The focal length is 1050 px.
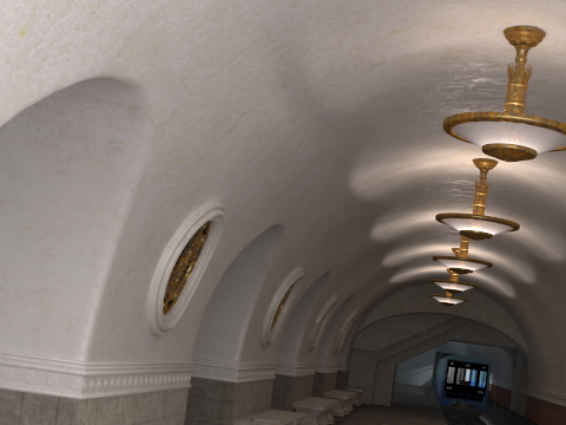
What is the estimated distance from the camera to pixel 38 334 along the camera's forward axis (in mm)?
7301

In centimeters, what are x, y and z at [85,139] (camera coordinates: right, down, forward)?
(-124, -45, 678)

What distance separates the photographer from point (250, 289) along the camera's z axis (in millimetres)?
13067

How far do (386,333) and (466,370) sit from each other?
53.1 ft

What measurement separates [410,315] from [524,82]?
987 inches

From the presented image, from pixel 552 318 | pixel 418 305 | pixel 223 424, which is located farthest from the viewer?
pixel 418 305

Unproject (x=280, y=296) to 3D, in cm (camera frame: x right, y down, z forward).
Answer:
(-4, 115, 1429)

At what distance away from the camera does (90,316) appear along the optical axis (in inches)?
286

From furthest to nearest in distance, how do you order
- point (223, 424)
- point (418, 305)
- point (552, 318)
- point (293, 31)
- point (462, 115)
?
point (418, 305)
point (552, 318)
point (223, 424)
point (462, 115)
point (293, 31)

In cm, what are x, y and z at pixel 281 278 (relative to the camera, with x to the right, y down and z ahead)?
(-2, 88, 1401)

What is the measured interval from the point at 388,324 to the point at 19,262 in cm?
2557

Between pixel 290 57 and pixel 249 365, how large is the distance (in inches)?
286

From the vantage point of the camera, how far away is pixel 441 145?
1164 centimetres

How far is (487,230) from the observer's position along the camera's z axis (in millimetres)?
12093

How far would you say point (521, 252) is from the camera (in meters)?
19.1

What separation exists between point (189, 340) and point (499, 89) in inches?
149

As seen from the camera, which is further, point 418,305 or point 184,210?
point 418,305

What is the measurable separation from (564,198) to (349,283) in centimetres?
870

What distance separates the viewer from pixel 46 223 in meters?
7.24

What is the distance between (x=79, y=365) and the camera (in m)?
7.23

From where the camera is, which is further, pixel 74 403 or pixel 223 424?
pixel 223 424

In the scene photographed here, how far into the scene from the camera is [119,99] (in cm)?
630

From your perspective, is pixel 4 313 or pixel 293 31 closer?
pixel 293 31
